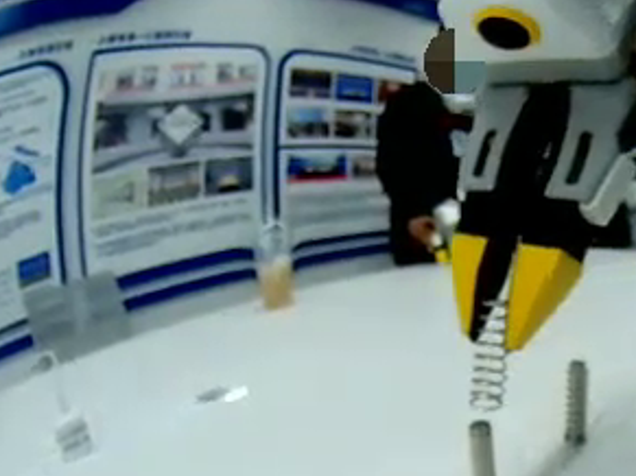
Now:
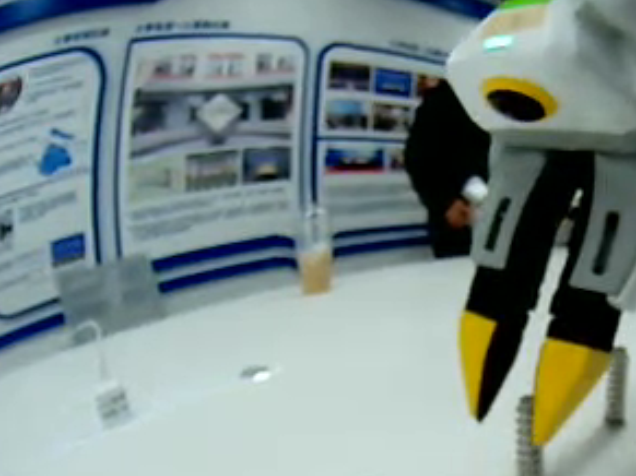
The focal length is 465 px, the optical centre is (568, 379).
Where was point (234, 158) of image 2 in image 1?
[197, 170]
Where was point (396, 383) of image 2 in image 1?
[360, 398]
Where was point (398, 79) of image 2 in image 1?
[360, 85]
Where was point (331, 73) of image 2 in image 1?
[292, 80]
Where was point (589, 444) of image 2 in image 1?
[558, 454]
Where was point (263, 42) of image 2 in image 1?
[224, 51]
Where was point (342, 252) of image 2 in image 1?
[304, 263]
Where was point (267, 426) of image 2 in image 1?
[231, 449]
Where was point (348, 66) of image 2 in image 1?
[309, 73]
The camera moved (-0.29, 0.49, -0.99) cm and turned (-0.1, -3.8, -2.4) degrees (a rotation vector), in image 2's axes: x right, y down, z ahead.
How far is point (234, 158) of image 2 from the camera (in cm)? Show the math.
In image 1: (197, 170)
Lens distortion: too large to triangulate
Depth by eye: about 149.0 cm
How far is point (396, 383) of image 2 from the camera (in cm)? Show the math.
In image 1: (360, 398)
Lens distortion: too large to triangulate
Depth by eye: about 40.0 cm
